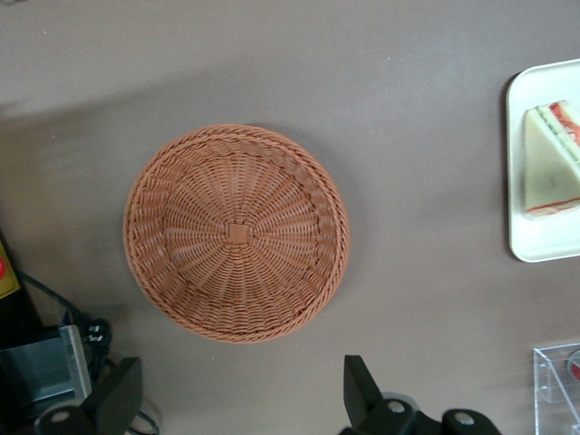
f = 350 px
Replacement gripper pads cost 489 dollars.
Input: How far does point (431, 267) lie from the point of view of this shot?
Output: Approximately 51.6 cm.
Input: Guess how far the whole bare basket @ (236, 232) is from the lens.
Output: About 49.8 cm from the camera.
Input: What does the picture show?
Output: A top-down view of a grey surface with an empty round wicker basket, a sandwich on a white plate, a clear plastic container and some dark equipment at the edges.
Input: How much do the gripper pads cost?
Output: The replacement gripper pads cost 489 dollars.
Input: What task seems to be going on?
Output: A robot may be about to move the sandwich into the basket, though no action is clearly under way.
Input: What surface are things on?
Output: A plain grey surface
